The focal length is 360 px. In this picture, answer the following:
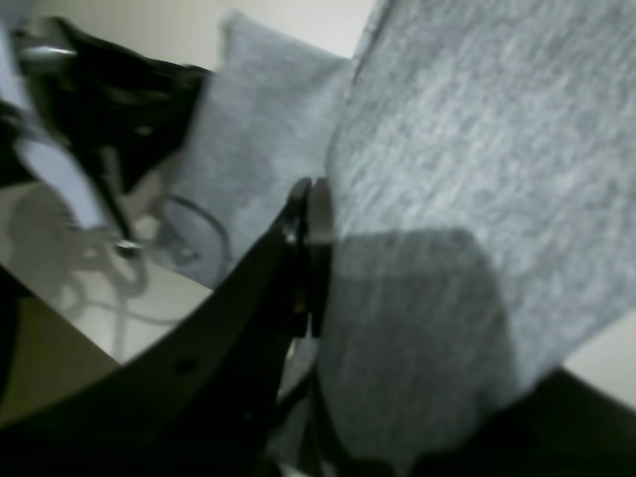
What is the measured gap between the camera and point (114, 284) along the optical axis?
28.2 cm

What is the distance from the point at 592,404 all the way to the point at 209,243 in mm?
232

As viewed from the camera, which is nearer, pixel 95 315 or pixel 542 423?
pixel 542 423

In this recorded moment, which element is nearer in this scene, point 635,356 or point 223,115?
point 635,356

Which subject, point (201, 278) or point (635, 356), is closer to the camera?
point (635, 356)

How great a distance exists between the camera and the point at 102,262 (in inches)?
11.24

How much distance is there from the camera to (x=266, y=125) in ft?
0.776

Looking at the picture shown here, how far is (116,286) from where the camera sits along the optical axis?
281 mm

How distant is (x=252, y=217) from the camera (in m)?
0.241

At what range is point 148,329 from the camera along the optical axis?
27.3 cm

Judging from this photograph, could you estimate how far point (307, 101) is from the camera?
0.748 feet

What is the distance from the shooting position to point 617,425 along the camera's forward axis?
45mm

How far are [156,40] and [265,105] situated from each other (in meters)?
0.105

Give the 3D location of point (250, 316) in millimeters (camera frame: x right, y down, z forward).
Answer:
(-12, 14, 68)

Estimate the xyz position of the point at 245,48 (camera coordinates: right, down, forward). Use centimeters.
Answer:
(-4.7, -12.4, 24.2)

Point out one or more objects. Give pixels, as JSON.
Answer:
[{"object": "T-shirt", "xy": [516, 166]}]

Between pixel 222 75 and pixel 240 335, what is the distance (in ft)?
0.746

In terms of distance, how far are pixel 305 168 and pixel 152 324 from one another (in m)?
0.159
